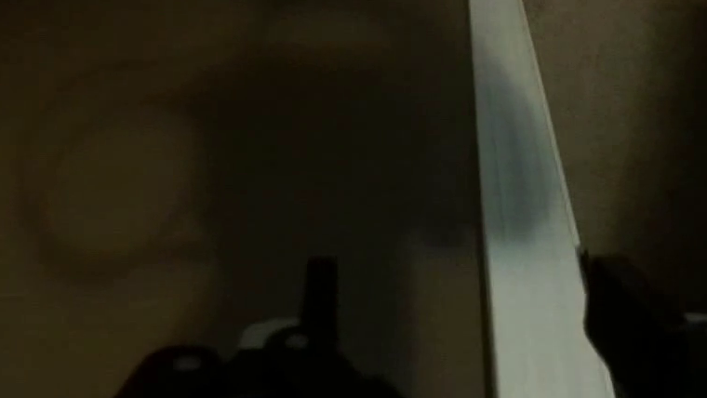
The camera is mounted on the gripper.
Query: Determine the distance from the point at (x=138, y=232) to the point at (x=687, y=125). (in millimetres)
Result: ~1255 millimetres.
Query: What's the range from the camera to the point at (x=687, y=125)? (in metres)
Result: ~1.406 metres.
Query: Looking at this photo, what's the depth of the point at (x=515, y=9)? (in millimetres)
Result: ~772 millimetres.
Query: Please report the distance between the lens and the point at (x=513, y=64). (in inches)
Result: ~26.1 inches.
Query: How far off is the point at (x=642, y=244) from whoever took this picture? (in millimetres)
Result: ~1617 millimetres.
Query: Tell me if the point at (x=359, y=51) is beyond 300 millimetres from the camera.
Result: Yes.
